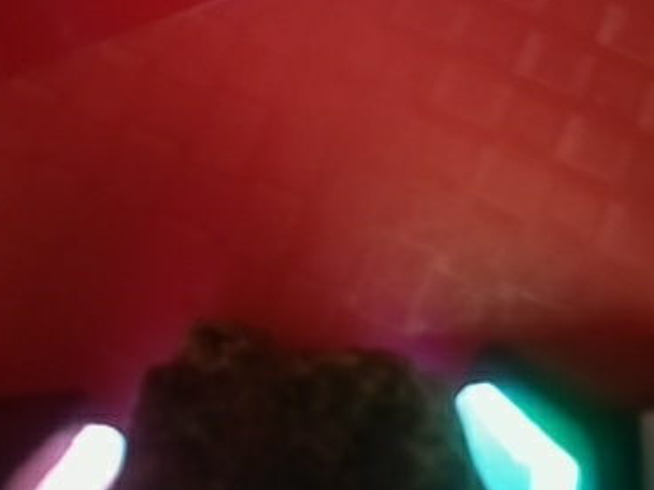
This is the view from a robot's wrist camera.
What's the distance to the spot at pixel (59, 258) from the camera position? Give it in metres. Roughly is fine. 0.07
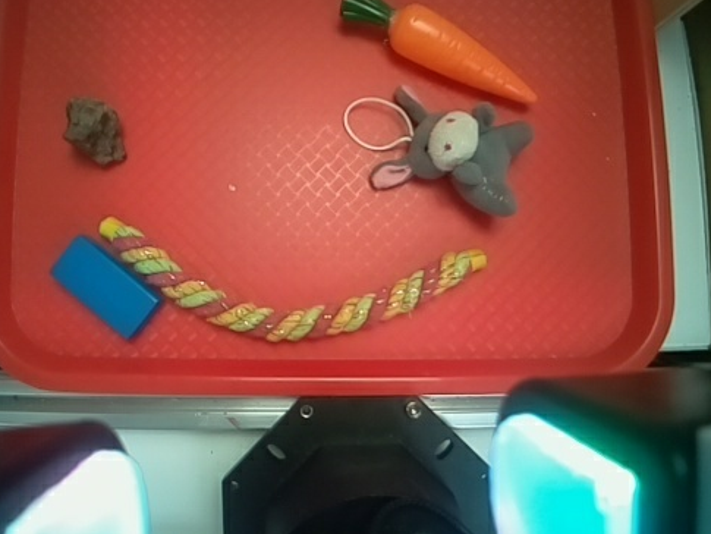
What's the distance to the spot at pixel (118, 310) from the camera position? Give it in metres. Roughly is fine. 0.26
